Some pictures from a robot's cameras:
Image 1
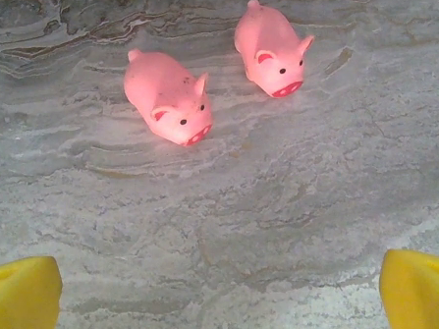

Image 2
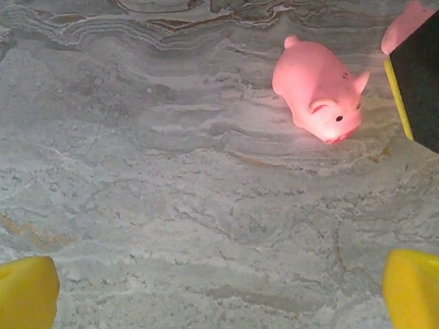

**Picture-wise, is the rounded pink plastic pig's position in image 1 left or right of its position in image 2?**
left

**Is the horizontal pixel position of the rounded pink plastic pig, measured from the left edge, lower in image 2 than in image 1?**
no

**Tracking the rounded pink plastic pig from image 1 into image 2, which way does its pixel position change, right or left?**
right

